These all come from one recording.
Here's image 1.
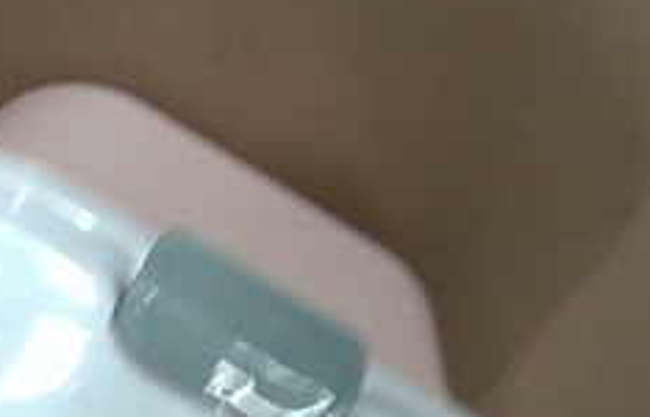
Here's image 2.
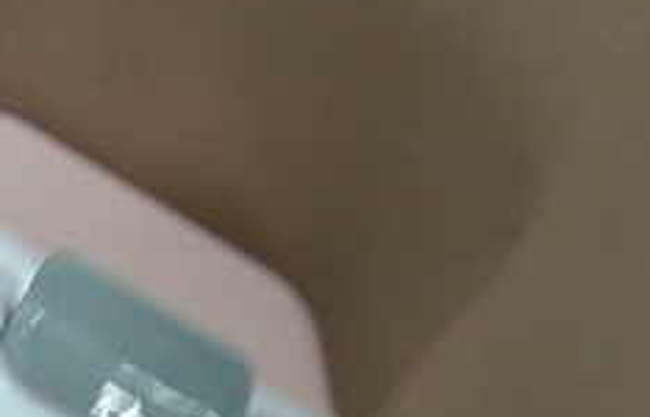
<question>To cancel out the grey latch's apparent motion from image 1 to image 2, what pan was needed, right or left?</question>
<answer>Left</answer>
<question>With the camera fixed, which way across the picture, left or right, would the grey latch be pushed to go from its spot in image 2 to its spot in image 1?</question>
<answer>Right</answer>
